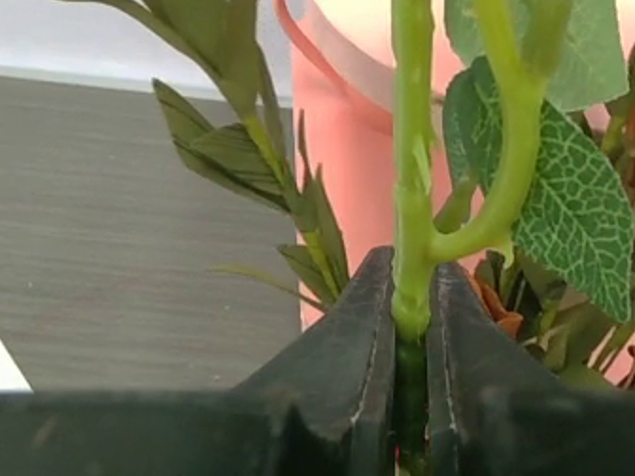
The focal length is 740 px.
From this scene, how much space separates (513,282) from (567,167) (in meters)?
0.08

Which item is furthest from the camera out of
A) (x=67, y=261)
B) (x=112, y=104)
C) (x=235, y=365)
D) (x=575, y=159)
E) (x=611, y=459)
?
(x=112, y=104)

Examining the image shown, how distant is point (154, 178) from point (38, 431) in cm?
67.7

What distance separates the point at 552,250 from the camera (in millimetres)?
103

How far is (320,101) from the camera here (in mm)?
459

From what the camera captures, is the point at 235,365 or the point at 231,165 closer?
the point at 231,165

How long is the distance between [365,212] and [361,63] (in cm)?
19.2

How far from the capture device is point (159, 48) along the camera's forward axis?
79.5 cm

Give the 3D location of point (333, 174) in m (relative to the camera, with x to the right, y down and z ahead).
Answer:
(0.010, -0.035, 0.414)

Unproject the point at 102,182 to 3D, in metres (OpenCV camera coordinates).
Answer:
(-0.189, -0.051, 0.692)

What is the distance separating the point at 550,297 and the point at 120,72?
28.58 inches

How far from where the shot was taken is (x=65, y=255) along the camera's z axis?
0.63 m

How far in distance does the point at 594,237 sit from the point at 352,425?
1.86 inches

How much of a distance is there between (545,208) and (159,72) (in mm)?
761

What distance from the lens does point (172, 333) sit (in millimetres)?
579

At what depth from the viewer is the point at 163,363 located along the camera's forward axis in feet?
1.84

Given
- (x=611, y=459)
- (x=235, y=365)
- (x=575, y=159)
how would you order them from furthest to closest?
(x=235, y=365) > (x=575, y=159) > (x=611, y=459)

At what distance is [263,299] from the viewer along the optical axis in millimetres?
601

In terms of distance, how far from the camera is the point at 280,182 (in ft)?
0.59

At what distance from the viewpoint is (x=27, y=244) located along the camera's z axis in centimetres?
64.2

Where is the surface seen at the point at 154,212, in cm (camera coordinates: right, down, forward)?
(-13.9, -2.3, 66.8)

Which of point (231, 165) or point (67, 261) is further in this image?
point (67, 261)
